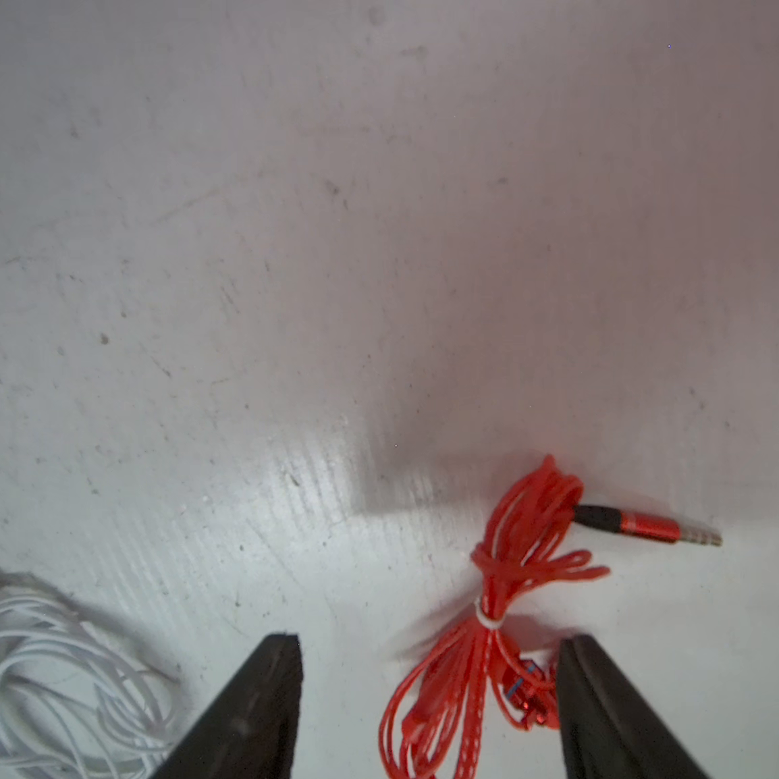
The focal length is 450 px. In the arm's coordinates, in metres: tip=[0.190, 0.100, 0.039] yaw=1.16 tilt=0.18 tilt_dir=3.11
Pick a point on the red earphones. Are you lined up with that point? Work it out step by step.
Red earphones: at (483, 631)
Where the gripper would land: (448, 554)
Error right in the picture ~ 0.010 m
Error up in the picture ~ -0.016 m
Picture right, in the arm's axes = (cos(yaw), sin(yaw)) = (cos(1.16), sin(1.16)) = (0.399, 0.917)
Picture up, in the arm's axes = (-sin(yaw), cos(yaw)) = (-0.917, 0.399)
Move = error right * picture right + error up * picture up = 0.010 * (0.399, 0.917) + (-0.016) * (-0.917, 0.399) = (0.019, 0.003) m
Goal = tip + move = (0.190, 0.100) + (0.019, 0.003) = (0.209, 0.103) m
Distance to move = sqrt(0.019**2 + 0.003**2) = 0.019 m
Lined up (within 0.02 m)? 0.019 < 0.02, so yes
